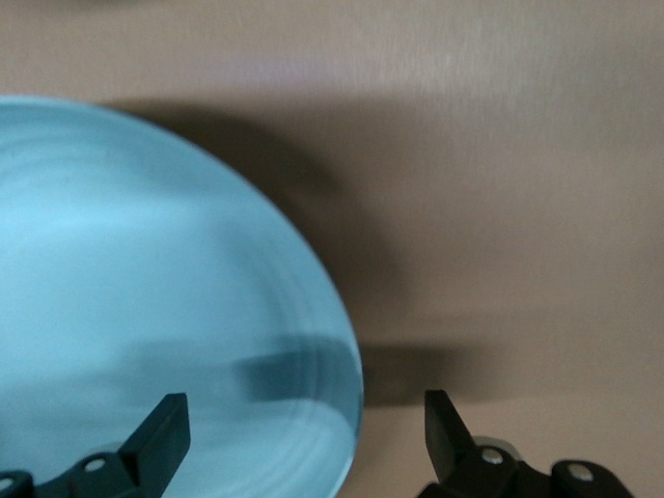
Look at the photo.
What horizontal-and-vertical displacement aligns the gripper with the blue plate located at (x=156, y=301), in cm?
5.9 to the left, 4.0 up

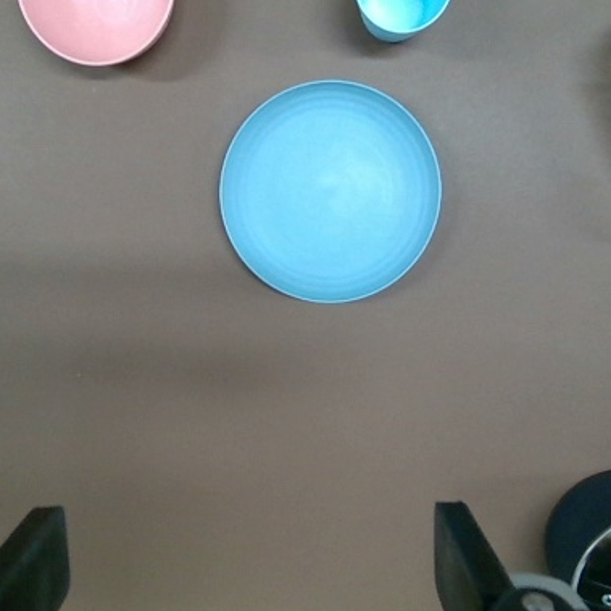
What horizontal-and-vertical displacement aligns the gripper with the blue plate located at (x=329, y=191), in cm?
4.8 to the right, 9.8 up

